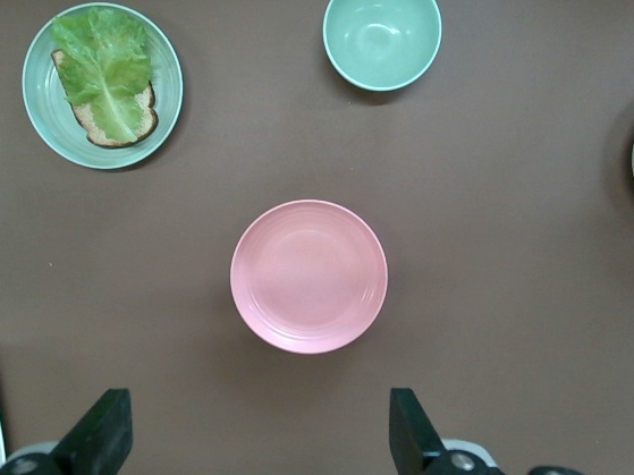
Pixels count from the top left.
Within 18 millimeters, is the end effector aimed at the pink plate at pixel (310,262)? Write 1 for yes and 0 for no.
0
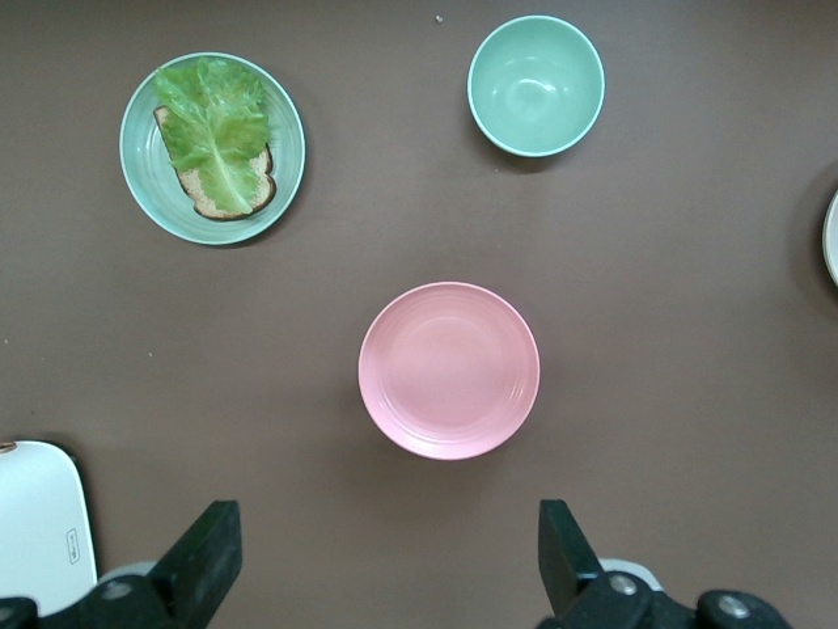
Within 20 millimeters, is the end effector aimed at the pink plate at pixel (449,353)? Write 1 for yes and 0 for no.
0
